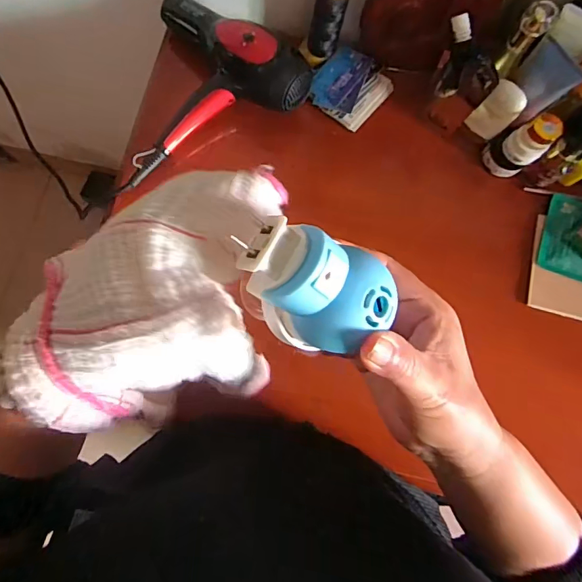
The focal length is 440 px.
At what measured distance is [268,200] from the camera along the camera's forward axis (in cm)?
21.6

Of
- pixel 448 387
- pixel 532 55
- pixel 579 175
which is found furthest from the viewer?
pixel 579 175

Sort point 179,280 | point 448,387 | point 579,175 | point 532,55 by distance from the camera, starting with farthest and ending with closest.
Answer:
point 579,175 → point 532,55 → point 448,387 → point 179,280

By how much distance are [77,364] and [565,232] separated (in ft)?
1.954

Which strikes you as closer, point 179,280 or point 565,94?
point 179,280

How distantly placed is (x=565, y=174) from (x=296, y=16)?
1.346 ft

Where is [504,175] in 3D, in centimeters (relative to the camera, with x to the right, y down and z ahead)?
(27.9, -15.5, 59.5)

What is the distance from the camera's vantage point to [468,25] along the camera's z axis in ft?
1.610

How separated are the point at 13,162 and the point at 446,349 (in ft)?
5.446

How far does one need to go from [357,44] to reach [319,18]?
75mm

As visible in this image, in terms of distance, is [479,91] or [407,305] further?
[479,91]

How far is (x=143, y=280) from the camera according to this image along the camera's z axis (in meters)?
0.194

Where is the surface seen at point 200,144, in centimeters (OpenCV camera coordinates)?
(-12.6, -20.2, 57.9)

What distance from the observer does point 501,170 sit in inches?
23.40

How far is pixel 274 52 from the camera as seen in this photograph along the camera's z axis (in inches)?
19.50

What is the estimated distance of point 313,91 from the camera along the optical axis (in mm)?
577

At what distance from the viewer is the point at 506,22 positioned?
56.6 cm

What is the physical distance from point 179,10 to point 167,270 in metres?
0.526

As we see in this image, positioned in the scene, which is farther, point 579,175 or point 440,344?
point 579,175

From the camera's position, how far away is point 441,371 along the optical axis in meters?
0.233

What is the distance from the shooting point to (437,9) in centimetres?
50.9

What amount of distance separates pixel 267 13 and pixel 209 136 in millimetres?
197

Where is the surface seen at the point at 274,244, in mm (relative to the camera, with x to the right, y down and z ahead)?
(-8, -21, 189)
